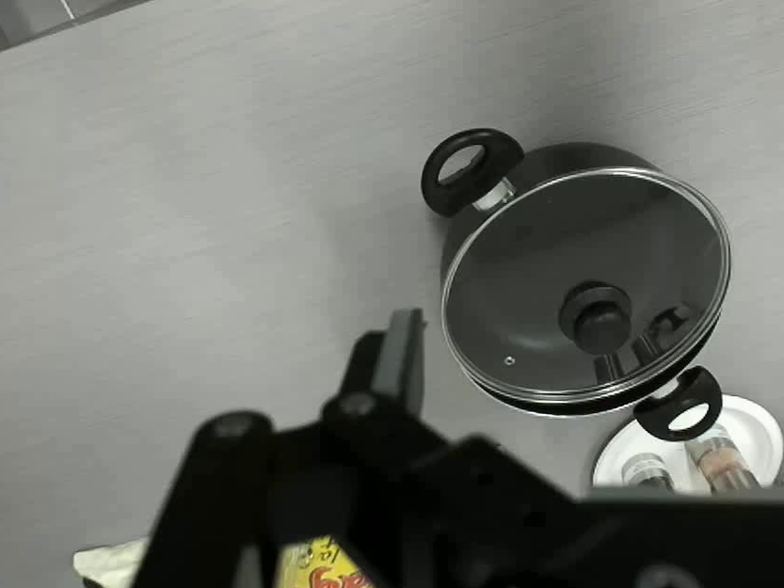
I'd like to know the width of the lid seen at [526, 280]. 23.5 centimeters
